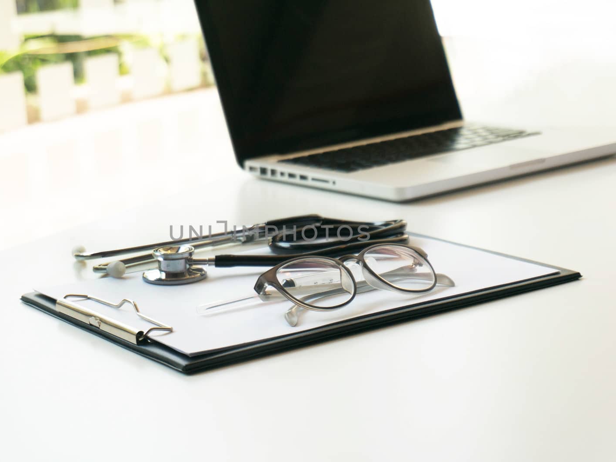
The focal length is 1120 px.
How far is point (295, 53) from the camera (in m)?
1.19
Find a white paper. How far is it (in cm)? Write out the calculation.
Location: (270, 314)
Edge pixels: (37, 289), (555, 272)
Size in the image = sqrt((555 - 37)**2 + (289 - 272)**2) = 518 px
Real size ~ 34.4 cm
Depth = focal length * real size / size in the image = 1120 * 34.4 / 518 = 74.4 cm
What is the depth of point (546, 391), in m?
0.63
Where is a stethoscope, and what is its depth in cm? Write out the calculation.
Location: (278, 243)
Edge pixels: (75, 257), (404, 226)
Size in the image = sqrt((404 - 75)**2 + (257 - 226)**2) = 330 px
Real size ~ 25.0 cm
Depth = focal length * real size / size in the image = 1120 * 25.0 / 330 = 84.8 cm
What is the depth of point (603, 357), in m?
0.67
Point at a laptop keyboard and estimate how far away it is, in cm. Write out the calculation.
Location: (407, 148)
Edge pixels: (279, 161), (534, 134)
Size in the image = sqrt((534 - 279)**2 + (161 - 134)**2) = 256 px
Real size ~ 26.6 cm
Depth = focal length * real size / size in the image = 1120 * 26.6 / 256 = 116.4 cm
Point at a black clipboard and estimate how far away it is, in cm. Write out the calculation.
Location: (313, 333)
Edge pixels: (30, 304), (581, 275)
Size in the image = sqrt((581 - 30)**2 + (304 - 275)**2) = 552 px
Real size ~ 34.4 cm
Depth = focal length * real size / size in the image = 1120 * 34.4 / 552 = 69.8 cm
